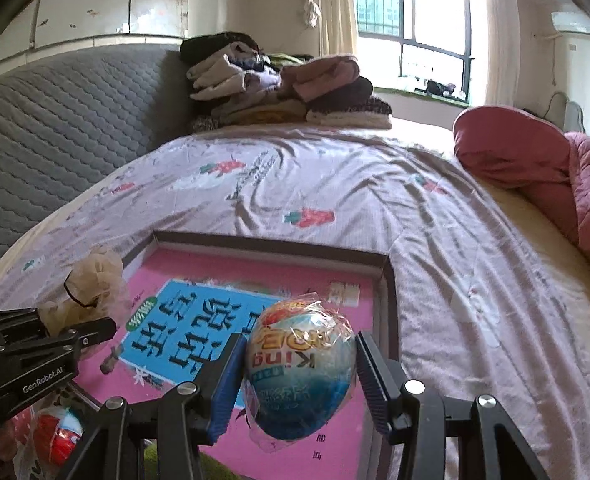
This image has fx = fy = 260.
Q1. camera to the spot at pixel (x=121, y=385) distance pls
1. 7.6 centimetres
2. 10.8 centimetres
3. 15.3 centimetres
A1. 3.

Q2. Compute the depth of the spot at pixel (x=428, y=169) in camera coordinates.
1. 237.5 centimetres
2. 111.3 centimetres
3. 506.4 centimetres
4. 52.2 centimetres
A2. 4.

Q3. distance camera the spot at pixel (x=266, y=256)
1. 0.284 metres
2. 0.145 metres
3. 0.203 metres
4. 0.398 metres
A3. 1.

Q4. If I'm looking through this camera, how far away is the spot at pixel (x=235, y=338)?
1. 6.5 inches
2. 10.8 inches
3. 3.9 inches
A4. 3.

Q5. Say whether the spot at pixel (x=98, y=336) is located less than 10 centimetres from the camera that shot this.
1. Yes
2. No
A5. 2.

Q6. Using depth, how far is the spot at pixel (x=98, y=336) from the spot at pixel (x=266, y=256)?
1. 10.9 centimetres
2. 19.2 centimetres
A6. 2.

